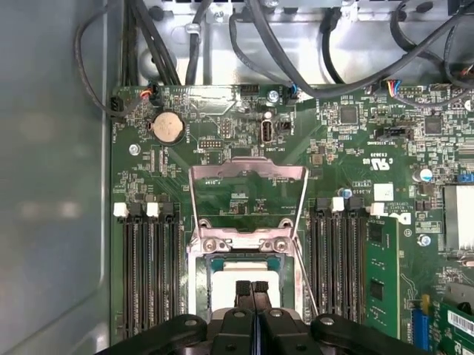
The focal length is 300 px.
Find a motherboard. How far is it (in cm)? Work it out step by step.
Location: (336, 201)
Opposite edges: (112, 211), (468, 223)
Apparent size = √((468 − 112)² + (223 − 211)²) = 356 px
Actual size ≈ 22.4 cm
Distance = focal length × actual size / apparent size = 300 × 22.4 / 356 = 18.9 cm
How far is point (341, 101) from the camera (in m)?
0.20
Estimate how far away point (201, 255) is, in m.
0.19
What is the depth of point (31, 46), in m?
0.12
